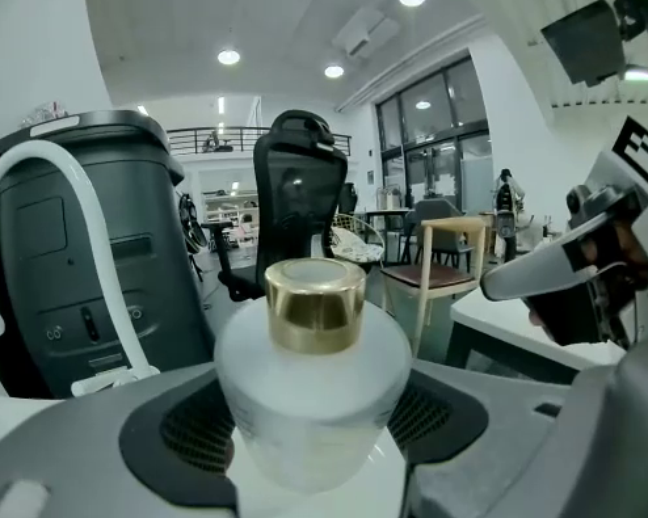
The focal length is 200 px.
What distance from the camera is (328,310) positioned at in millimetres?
62

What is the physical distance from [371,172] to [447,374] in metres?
6.58

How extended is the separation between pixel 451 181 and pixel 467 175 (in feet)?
1.36

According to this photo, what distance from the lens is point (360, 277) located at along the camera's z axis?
0.07m

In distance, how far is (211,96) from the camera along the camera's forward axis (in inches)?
157.76

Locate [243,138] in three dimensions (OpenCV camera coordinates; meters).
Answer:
(-2.166, -3.342, 4.760)

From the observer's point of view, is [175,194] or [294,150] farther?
[294,150]

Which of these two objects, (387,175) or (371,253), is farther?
(387,175)

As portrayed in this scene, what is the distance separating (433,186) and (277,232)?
17.651 feet

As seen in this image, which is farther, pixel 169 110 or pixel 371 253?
pixel 169 110

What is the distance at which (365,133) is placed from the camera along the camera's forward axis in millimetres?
5667

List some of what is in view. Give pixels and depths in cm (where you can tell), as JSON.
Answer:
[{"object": "frosted white bottle", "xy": [311, 386], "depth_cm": 6.2}, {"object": "white arched faucet", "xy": [93, 224]}, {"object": "dark grey bin", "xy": [89, 273]}]

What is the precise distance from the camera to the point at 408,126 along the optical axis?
480.9cm

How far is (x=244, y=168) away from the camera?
4.82 metres

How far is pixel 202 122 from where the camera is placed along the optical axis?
4.25 metres

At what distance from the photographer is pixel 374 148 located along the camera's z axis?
5.63 meters

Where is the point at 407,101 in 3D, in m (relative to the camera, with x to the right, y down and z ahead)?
(2.351, -4.375, 4.551)

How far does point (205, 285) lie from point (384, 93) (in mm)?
6449
